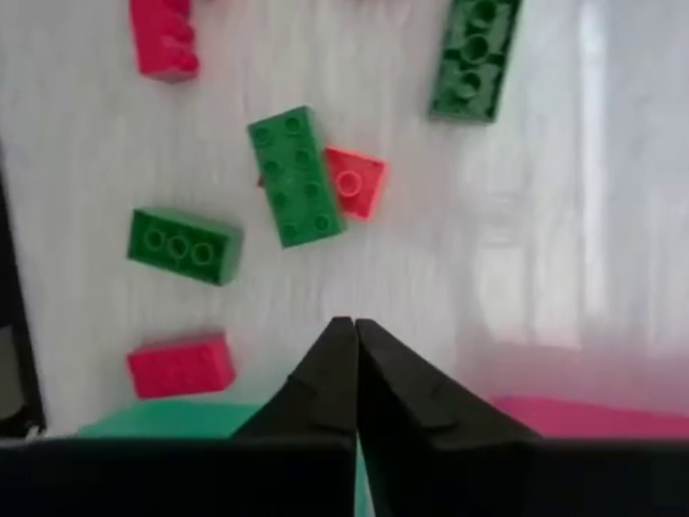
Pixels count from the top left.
What's the depth to point (348, 56) (cm)?
25.4

Which one's nearer, point (619, 127) or point (112, 170)?
point (619, 127)

Does point (412, 82) fall at a range of less than 52 cm from the camera? Return a boolean.
true

Quick one: depth of point (513, 481) (cm)?
4.0

Estimate the camera's range to point (346, 285). Give it in cm.
28.0

How far off is point (326, 264) from whoever took this picture (cm)?
27.9

Judging from the image, how far is point (112, 170) from point (346, 285) (cm)?
17.0

